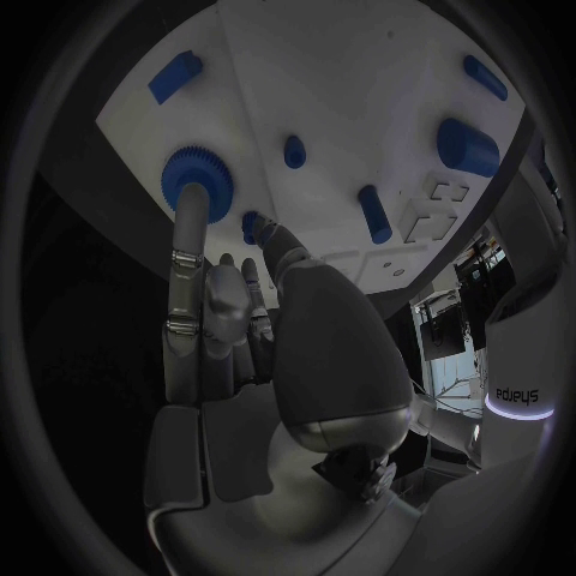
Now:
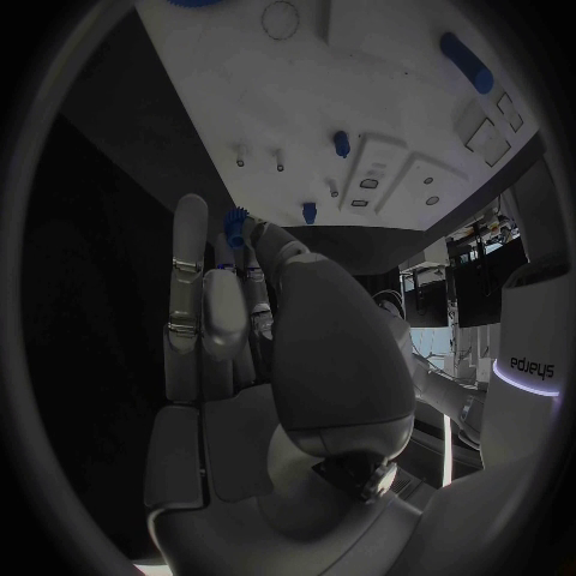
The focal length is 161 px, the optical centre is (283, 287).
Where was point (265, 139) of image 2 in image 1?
[258, 271]
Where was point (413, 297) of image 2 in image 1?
[428, 329]
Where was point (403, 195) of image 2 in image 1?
[371, 277]
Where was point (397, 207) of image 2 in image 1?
[370, 284]
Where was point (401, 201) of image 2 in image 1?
[371, 280]
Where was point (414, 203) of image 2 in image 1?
[384, 278]
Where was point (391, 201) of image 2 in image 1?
[362, 283]
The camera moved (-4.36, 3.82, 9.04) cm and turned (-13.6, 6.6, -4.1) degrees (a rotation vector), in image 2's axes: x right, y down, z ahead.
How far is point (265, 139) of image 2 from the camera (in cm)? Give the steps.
Match in image 1: (258, 271)
Lens distortion: too large to triangulate
Depth by eye: about 13.2 cm
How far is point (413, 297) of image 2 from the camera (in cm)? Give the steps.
Match in image 1: (428, 329)
Lens distortion: too large to triangulate
Depth by eye: about 129.2 cm
